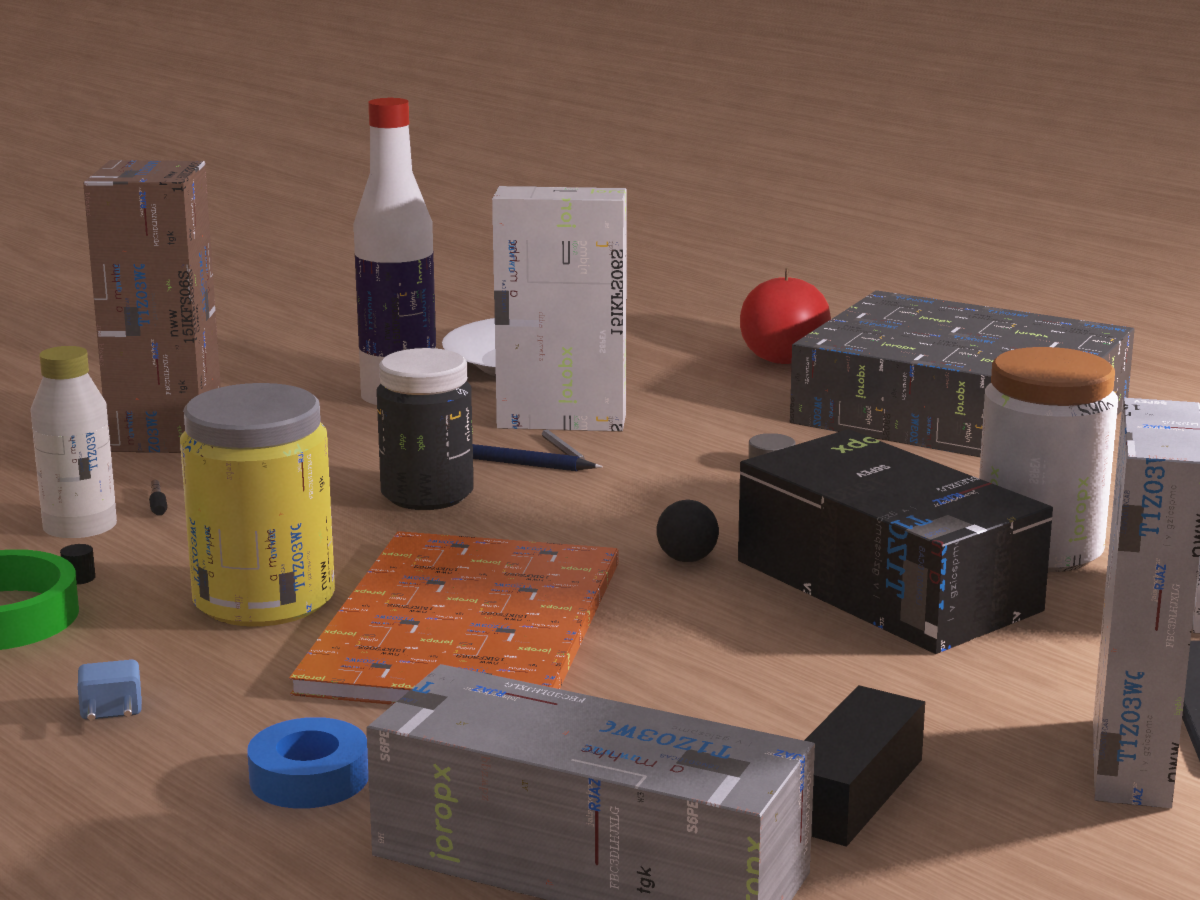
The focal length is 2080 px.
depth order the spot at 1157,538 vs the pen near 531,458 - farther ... the pen near 531,458
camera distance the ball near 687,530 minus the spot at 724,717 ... 0.17 m
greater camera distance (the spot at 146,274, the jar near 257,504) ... the spot at 146,274
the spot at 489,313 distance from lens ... 1.84 m
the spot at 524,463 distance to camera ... 1.48 m
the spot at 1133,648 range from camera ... 1.01 m
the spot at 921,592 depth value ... 1.20 m
